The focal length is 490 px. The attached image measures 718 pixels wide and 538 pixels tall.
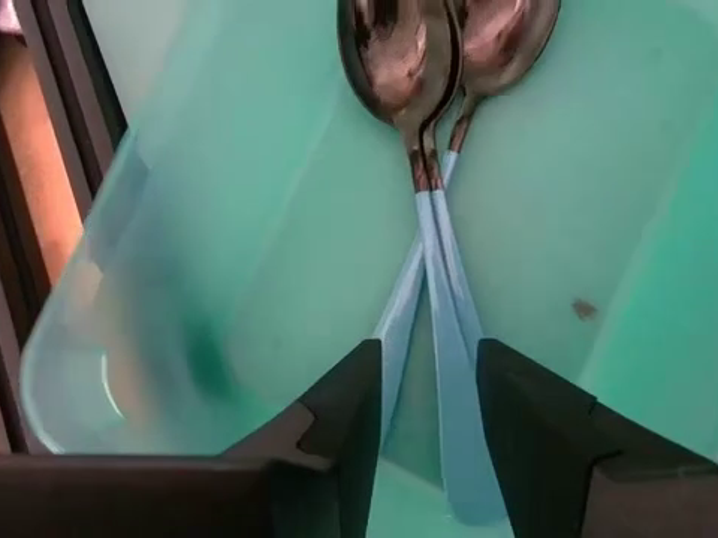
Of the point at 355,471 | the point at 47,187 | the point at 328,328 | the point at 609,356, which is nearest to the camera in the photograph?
the point at 355,471

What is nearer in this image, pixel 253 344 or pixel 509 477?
pixel 509 477

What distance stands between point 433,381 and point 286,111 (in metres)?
0.11

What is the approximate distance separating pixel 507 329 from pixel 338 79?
0.358 ft

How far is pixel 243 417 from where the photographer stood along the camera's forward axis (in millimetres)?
172

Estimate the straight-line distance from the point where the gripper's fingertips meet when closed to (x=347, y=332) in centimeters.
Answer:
6.4

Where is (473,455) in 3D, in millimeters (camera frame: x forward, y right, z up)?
(146, 35, -57)

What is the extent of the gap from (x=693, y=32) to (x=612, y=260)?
0.08m

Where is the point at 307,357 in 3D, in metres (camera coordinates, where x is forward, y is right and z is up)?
(0.173, -0.018, -0.032)

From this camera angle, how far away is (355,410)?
6.9 centimetres

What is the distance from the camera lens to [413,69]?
15.3 centimetres

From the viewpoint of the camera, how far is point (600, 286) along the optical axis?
0.495 feet

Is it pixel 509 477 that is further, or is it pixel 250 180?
pixel 250 180

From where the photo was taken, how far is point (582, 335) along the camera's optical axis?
151 millimetres

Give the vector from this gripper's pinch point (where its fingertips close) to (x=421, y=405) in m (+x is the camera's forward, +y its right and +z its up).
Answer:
(0.050, 0.005, -0.025)

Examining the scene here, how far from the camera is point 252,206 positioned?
0.18 m

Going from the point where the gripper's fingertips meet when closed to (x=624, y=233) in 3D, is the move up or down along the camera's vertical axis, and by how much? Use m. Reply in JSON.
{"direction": "up", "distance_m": 0.031}

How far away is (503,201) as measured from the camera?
0.16m

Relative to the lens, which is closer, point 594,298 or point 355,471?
point 355,471

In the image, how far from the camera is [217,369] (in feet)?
0.58

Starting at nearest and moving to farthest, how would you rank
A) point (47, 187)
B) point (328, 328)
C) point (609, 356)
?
1. point (609, 356)
2. point (328, 328)
3. point (47, 187)

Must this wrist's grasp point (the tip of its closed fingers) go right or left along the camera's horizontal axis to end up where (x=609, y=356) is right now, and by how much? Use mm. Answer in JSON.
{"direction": "right", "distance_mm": 63}

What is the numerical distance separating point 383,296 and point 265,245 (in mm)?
48

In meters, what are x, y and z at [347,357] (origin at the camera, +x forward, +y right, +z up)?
(0.092, -0.002, -0.017)

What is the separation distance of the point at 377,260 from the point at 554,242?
0.06 metres

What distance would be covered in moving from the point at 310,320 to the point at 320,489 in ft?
0.42

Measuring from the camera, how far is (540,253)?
0.16 metres
